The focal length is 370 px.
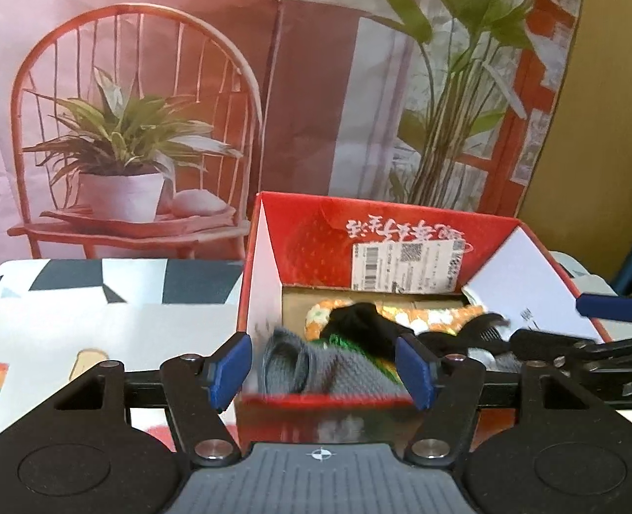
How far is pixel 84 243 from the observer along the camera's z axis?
54.8 centimetres

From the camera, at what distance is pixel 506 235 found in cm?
39.2

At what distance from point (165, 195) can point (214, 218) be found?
0.089 m

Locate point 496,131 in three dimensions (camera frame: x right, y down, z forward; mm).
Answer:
(305, -211, 542)

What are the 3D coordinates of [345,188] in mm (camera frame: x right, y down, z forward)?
(46, -109, 580)

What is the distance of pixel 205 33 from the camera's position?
0.394 metres

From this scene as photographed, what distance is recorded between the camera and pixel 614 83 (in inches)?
17.30

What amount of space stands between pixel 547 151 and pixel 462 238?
1.226ft

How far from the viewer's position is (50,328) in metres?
0.324

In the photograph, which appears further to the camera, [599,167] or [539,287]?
[599,167]

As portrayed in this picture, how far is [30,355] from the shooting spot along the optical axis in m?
0.291

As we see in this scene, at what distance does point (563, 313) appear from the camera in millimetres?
291

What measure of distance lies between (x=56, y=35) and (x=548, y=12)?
2.458 feet

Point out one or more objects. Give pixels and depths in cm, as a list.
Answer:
- white cartoon-print tablecloth (58, 339): 31.6 cm
- glove (369, 323): 29.6 cm

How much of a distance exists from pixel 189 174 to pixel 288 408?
42.9cm

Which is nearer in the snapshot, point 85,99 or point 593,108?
point 85,99

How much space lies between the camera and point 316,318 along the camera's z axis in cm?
35.3

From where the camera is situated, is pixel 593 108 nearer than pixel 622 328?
No
